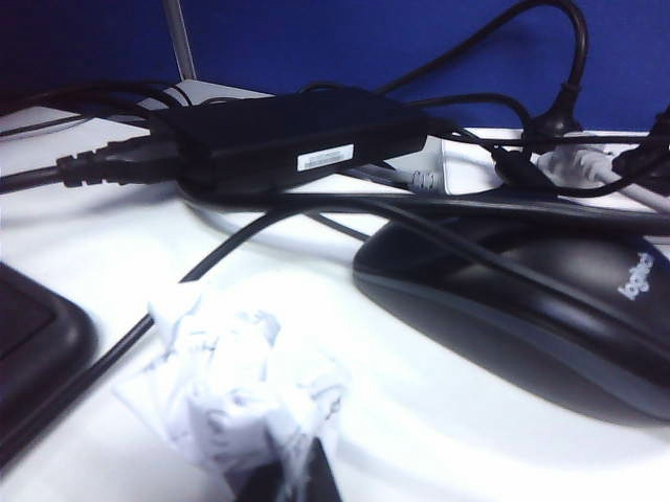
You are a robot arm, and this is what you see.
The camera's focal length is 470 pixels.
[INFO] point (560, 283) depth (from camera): 11.3cm
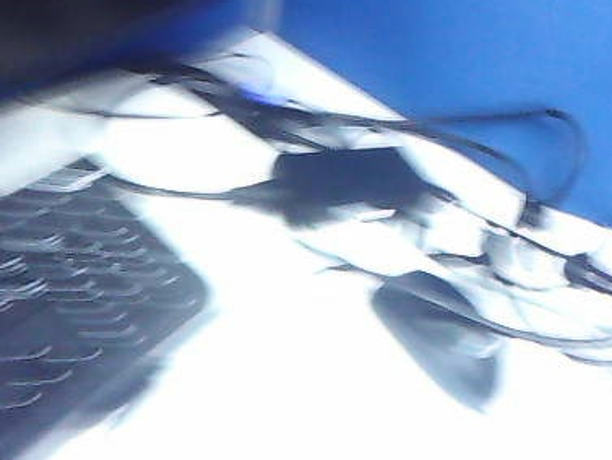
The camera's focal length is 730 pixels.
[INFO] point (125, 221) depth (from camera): 47.3cm
